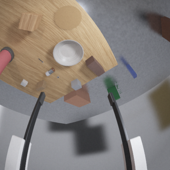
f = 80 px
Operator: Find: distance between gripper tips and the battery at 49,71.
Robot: 319 mm.
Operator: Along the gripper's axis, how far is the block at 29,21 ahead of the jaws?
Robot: 161 mm.
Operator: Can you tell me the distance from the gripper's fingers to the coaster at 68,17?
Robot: 282 mm.
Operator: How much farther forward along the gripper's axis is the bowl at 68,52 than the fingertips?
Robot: 277 mm.
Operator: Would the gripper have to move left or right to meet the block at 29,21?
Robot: Left.
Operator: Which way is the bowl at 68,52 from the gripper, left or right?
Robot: Left.
